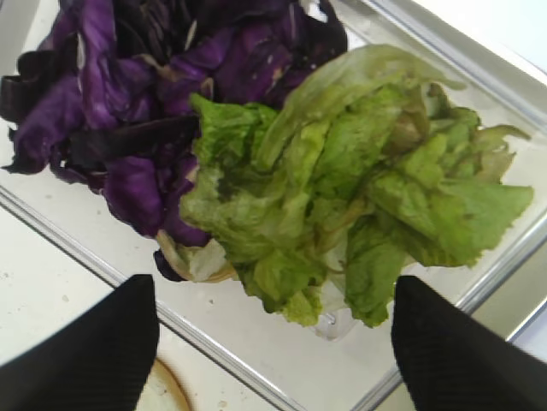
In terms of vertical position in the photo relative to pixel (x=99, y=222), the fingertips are further down.
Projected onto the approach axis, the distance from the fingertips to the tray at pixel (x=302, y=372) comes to 7cm.
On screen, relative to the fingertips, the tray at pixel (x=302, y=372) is lower.
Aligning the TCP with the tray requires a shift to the right.
